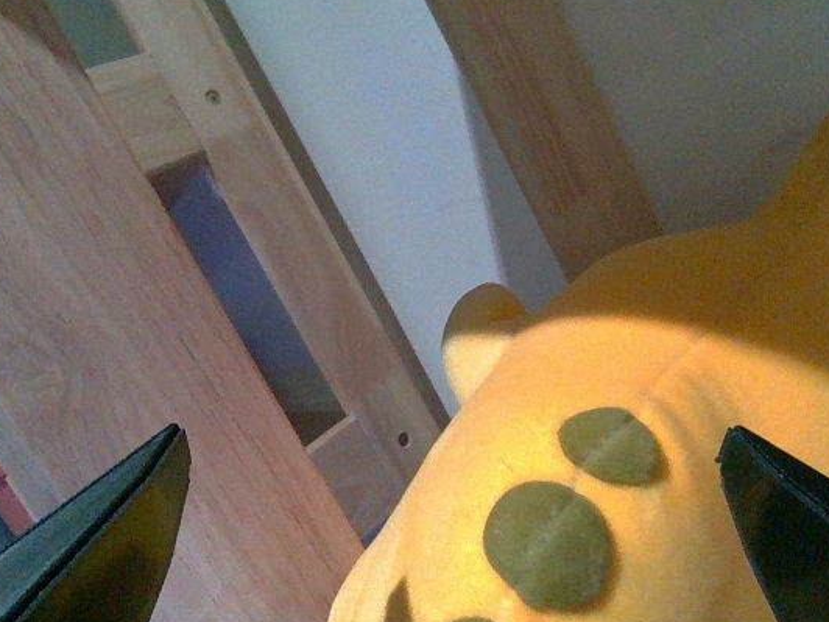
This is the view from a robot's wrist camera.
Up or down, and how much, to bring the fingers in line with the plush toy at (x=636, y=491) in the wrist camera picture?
down: 0.02 meters
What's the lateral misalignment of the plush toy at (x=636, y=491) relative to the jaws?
right: 0.04 meters
